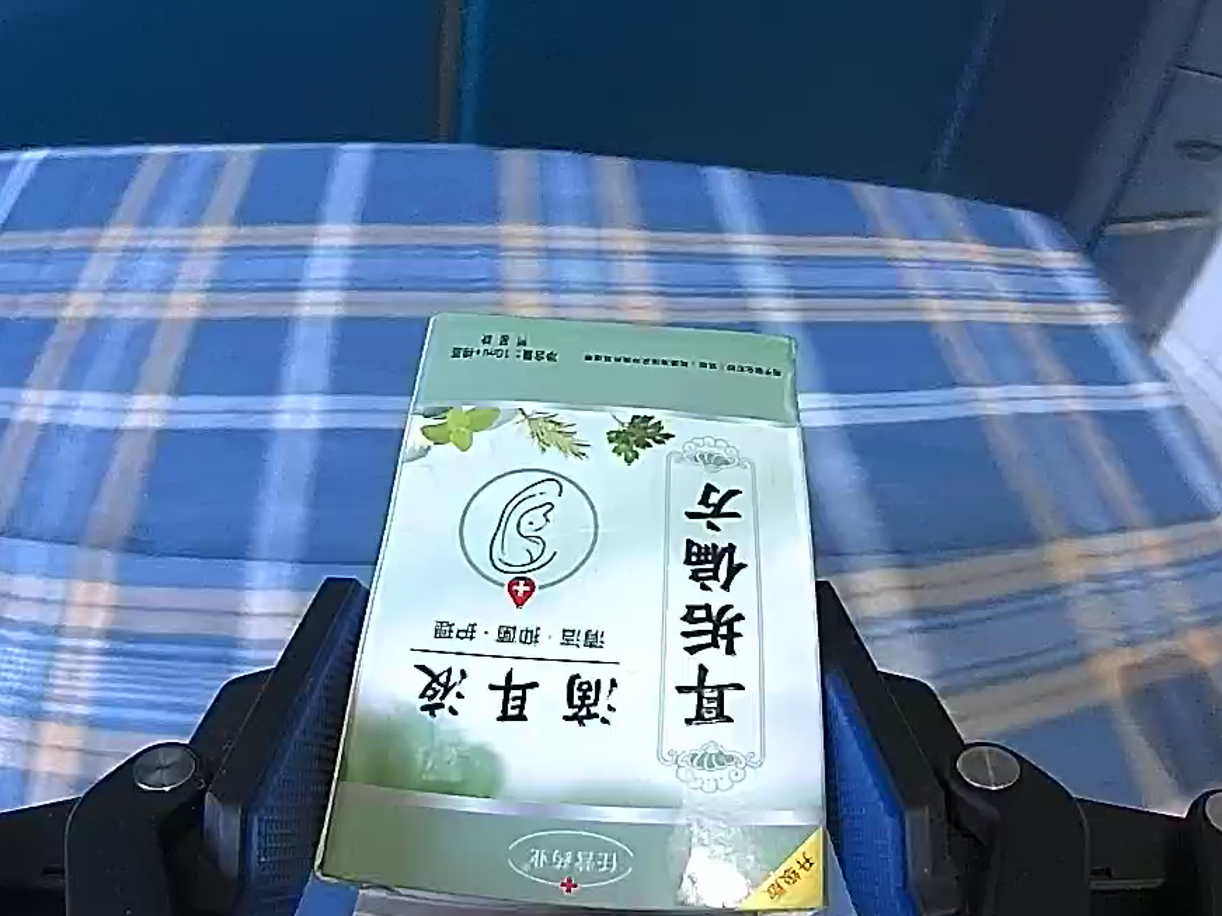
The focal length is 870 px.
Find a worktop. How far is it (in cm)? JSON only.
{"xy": [42, 425], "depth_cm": 22.0}
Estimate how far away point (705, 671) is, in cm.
9.6
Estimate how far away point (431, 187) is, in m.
0.327
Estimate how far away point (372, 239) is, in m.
0.300
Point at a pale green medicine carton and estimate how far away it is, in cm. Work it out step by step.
Position in the image: (589, 608)
Edge pixels: (368, 602), (817, 637)
Span in the image = √((817 - 368)² + (637 - 602)²) = 450 px
Actual span ≈ 5.5 cm
Distance from the camera = focal length · actual span / span in the image = 870 · 5.5 / 450 = 10.6 cm
